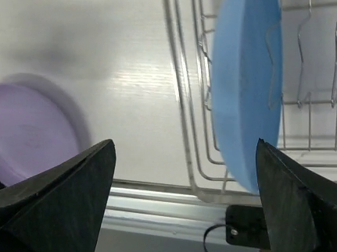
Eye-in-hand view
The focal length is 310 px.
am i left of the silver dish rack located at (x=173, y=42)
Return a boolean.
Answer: false
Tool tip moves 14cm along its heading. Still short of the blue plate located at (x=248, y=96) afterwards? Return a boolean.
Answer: false
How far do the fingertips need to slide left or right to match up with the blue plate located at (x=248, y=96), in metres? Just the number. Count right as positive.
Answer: +0.041
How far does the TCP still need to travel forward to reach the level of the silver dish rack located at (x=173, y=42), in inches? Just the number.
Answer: 9.4
